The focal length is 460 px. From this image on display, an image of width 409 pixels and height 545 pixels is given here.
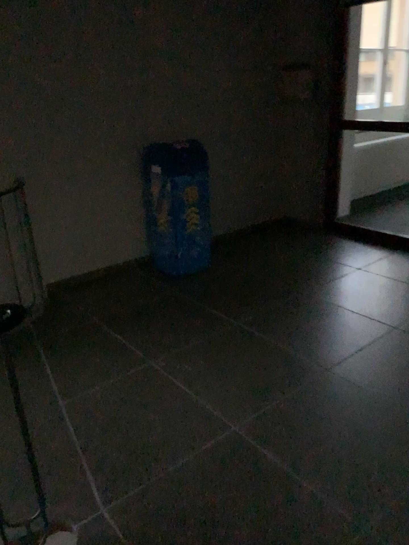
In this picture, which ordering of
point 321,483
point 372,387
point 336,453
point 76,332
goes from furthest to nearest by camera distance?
point 76,332 → point 372,387 → point 336,453 → point 321,483

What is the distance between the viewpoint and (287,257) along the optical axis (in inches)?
160

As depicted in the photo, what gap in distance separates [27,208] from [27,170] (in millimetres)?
282

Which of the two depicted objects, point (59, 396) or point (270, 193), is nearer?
point (59, 396)

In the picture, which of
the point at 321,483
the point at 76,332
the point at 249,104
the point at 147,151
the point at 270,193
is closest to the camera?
the point at 321,483

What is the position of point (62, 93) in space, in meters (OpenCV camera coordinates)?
(-1.04, -1.27, 3.35)

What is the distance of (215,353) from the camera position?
2.70m

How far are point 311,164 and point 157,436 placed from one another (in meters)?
3.43

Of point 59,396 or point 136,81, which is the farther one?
point 136,81

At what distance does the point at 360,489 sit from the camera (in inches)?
68.8

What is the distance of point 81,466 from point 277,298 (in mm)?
1865

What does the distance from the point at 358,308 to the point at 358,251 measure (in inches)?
45.1

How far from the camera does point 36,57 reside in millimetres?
3180

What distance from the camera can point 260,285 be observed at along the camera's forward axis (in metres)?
3.56

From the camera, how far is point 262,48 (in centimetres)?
440

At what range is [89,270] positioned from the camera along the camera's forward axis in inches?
154

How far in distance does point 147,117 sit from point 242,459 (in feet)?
9.48

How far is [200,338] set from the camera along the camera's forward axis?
2.87 meters

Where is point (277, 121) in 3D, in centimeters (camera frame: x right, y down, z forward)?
(76, -151, 476)

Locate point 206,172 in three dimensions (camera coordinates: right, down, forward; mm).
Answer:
(28, -868, 4211)

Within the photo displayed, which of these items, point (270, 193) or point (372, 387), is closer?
point (372, 387)

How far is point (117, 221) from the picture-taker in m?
3.92

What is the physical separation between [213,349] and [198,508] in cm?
112
